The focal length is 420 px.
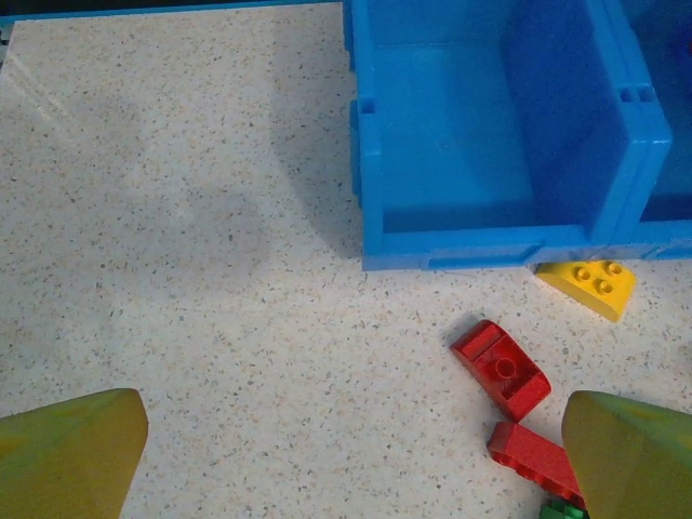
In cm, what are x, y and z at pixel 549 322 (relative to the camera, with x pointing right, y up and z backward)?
(14.5, -4.5, -29.8)

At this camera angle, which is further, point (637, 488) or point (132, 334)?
point (132, 334)

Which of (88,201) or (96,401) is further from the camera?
(88,201)

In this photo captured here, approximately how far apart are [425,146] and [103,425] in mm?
316

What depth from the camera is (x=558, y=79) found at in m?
0.29

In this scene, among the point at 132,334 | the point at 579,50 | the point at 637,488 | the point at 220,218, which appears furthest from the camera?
the point at 220,218

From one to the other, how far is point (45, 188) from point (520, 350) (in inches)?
15.13

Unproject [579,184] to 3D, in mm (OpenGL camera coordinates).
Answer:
(150, 48, -270)

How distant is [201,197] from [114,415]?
0.905 ft

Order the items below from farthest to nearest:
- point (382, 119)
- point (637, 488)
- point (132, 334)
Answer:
1. point (382, 119)
2. point (132, 334)
3. point (637, 488)

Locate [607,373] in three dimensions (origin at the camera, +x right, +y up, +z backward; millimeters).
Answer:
(179, -79, -285)

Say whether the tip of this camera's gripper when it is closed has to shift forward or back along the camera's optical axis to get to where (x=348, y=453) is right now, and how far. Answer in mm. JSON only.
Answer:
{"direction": "forward", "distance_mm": 178}

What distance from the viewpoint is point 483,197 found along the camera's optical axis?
13.03 inches

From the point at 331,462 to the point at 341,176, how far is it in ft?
0.69

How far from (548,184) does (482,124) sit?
0.267 ft

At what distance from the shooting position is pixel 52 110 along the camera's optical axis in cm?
37.0

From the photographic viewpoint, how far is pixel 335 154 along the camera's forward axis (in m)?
0.35

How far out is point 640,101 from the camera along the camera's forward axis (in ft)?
0.75

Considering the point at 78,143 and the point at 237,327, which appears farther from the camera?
the point at 78,143

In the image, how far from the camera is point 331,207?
332mm

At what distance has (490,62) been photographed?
1.233ft

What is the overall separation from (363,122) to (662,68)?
1.059ft

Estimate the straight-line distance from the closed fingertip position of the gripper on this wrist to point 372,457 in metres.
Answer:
0.20

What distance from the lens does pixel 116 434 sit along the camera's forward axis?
0.274 ft

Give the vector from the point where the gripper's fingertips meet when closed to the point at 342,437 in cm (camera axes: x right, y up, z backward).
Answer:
(-0.4, -8.2, -18.1)

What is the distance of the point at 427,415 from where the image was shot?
0.28 meters

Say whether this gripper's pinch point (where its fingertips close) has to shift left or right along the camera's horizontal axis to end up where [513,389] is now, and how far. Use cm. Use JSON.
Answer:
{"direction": "right", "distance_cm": 10.5}
